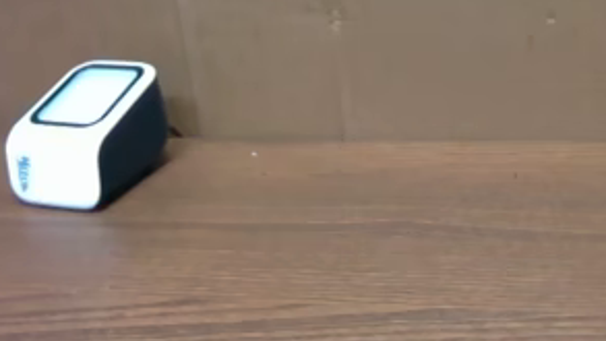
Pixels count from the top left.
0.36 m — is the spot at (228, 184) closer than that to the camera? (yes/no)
No
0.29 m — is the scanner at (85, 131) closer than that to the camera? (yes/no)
No
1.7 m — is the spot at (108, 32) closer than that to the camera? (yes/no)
Yes
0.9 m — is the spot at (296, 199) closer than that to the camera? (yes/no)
Yes
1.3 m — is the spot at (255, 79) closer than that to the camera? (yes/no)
Yes
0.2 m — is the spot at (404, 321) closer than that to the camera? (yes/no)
No
